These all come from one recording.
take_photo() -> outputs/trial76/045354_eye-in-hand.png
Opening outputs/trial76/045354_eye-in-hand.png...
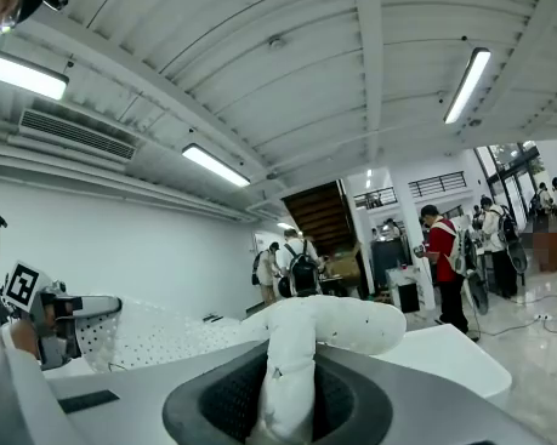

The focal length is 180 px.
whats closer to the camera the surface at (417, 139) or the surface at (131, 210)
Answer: It looks like the surface at (131, 210) is nearer.
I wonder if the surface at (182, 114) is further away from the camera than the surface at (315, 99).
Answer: no
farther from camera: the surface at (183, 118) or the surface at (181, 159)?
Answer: Looks like the surface at (181, 159).
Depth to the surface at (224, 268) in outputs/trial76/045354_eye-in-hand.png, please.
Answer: Close to 3.71 m.
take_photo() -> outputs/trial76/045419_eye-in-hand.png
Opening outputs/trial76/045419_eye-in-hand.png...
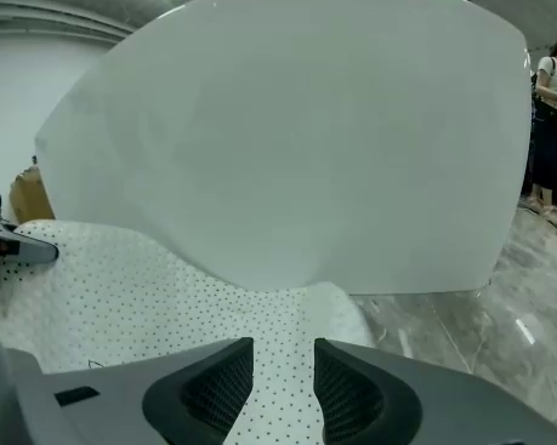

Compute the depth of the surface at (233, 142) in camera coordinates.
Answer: Roughly 0.27 m.
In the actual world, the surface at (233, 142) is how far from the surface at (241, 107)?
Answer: Roughly 0.05 m in a straight line.
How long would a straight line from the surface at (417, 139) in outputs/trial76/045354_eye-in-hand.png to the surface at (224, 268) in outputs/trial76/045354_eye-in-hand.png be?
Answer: They're about 4.50 m apart.
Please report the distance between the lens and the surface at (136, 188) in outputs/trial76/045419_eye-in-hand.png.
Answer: The depth is 0.33 m.
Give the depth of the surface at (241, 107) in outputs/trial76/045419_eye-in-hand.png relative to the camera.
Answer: 0.25 m or so.
